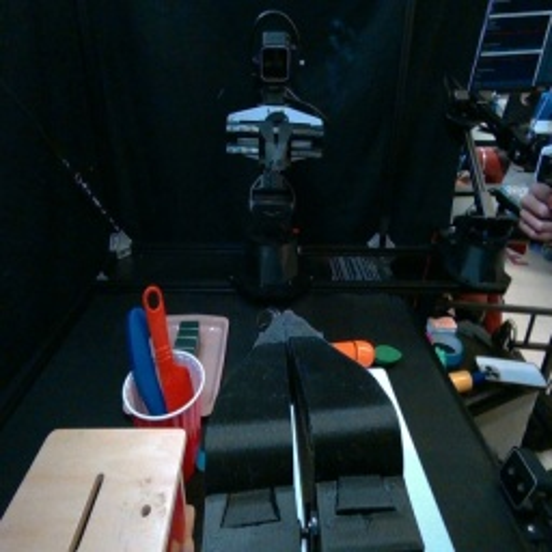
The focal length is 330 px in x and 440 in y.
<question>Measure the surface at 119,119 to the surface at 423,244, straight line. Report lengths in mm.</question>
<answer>Roughly 893mm.</answer>
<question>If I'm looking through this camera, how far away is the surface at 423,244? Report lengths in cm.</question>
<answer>Approximately 100.2cm.</answer>
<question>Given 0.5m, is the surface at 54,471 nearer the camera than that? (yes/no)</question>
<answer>yes</answer>
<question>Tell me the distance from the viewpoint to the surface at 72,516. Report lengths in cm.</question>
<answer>Roughly 28.5cm from the viewpoint.</answer>
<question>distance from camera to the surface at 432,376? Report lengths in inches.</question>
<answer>Somewhere near 23.8in.</answer>
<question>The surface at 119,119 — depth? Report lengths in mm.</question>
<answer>The surface at 119,119 sits about 851mm away.</answer>
